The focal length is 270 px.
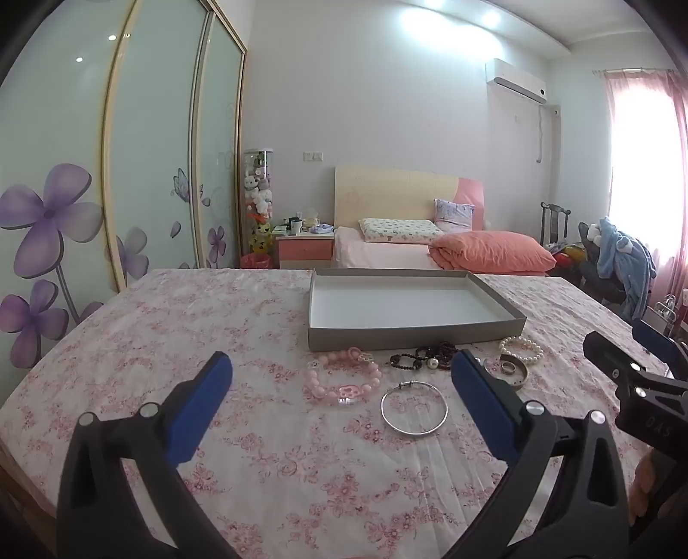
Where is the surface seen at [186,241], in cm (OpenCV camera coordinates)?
(-92.6, -22.9, 136.1)

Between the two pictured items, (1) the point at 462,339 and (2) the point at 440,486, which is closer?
(2) the point at 440,486

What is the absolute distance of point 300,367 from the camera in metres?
0.288

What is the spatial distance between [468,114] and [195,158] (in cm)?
246.0

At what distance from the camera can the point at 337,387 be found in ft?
0.857

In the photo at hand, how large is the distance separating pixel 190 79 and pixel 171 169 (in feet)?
1.993

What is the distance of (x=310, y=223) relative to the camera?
220.6 centimetres

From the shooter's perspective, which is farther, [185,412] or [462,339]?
[462,339]

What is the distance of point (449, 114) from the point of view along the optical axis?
6.701ft

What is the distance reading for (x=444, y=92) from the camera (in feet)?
6.400

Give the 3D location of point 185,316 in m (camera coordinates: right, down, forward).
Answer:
(-0.250, 0.058, 0.366)

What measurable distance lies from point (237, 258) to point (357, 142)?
1511 mm

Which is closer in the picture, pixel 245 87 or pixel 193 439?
pixel 193 439

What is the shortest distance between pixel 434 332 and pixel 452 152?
8.133ft

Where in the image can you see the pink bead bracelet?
[344,379]

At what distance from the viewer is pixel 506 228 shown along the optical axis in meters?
2.516

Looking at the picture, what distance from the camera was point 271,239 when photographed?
6.999 feet

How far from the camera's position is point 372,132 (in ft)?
6.875
